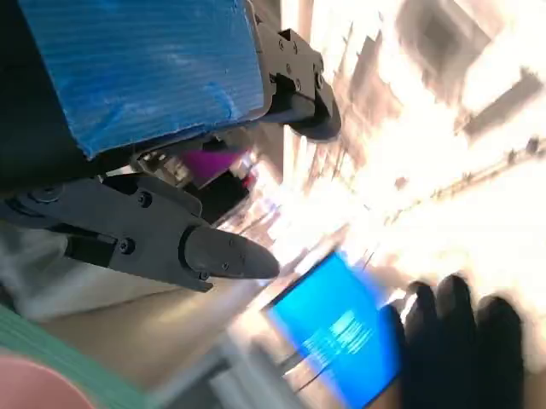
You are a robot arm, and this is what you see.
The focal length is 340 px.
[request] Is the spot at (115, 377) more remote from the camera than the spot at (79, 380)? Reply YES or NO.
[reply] YES
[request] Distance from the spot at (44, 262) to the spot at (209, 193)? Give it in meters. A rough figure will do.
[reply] 0.91 m
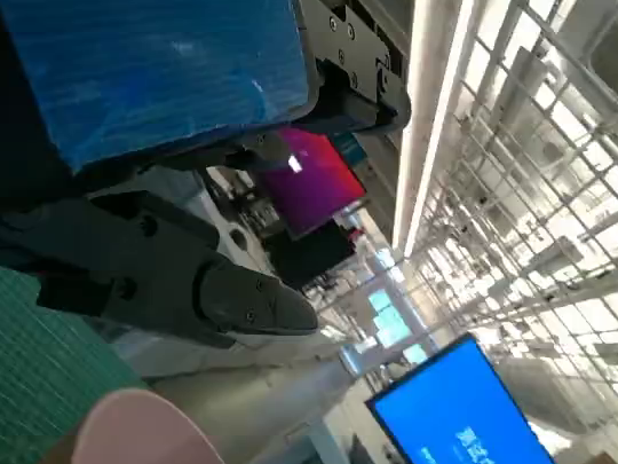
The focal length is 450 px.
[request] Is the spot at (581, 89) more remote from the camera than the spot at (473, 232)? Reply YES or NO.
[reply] NO
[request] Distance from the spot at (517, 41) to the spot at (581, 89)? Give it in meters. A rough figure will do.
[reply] 0.67 m
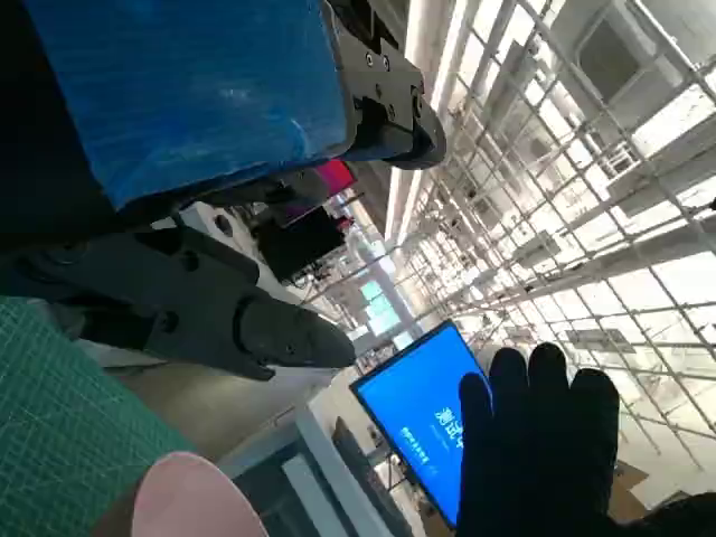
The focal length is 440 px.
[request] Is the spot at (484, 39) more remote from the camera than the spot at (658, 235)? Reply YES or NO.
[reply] YES
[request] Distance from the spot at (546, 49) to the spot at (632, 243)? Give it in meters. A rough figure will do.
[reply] 1.63 m
